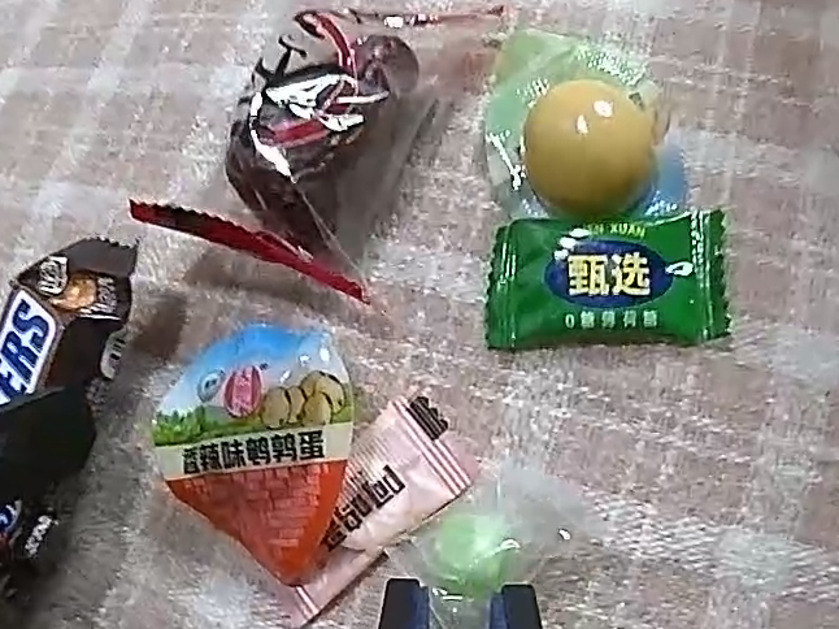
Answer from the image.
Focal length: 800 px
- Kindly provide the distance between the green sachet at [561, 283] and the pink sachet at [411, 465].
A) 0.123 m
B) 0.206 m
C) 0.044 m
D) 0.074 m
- C
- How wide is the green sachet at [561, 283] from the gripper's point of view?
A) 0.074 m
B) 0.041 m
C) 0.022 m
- C
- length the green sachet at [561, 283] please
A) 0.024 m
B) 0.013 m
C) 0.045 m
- C
